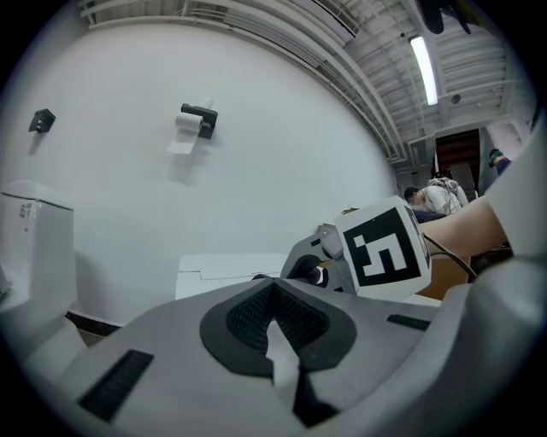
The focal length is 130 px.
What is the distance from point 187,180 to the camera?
487mm

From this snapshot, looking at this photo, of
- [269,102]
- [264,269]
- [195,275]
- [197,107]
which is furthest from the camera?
[269,102]

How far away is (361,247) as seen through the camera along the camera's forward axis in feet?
0.296

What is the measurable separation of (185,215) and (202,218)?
0.073m

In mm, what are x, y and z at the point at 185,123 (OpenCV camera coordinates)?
(-366, -384, 396)

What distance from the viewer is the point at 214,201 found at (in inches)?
21.48

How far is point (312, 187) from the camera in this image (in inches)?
33.71

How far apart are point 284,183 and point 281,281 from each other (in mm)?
684

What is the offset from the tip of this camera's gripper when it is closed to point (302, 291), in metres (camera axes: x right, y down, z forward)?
(0.011, 0.000, -0.027)

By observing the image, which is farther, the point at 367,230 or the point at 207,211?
the point at 207,211

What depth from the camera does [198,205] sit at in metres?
0.510

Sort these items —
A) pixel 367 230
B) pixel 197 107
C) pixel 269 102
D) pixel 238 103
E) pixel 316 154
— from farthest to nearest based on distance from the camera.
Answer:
pixel 316 154 > pixel 269 102 > pixel 238 103 > pixel 197 107 > pixel 367 230

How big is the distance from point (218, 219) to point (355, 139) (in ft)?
5.922

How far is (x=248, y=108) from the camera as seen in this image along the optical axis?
2.086 feet

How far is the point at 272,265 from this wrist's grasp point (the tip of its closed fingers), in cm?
28.7

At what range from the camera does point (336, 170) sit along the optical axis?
1026mm

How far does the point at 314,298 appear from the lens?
2.83 inches

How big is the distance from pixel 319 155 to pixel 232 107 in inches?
27.12

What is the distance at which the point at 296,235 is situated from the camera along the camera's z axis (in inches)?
30.14

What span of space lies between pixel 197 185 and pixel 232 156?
0.226 meters

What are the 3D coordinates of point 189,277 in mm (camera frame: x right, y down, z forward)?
(-173, 124, 220)

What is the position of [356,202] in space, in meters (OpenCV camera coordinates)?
(0.847, -0.146, 1.196)

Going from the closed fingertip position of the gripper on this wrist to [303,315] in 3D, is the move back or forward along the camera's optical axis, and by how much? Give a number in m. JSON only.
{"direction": "back", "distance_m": 0.041}

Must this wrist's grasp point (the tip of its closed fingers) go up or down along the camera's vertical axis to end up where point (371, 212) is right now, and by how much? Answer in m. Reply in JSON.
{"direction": "up", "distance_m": 0.057}

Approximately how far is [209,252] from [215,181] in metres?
0.321

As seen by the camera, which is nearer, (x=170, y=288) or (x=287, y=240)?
(x=170, y=288)

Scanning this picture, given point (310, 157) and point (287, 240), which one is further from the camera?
point (310, 157)
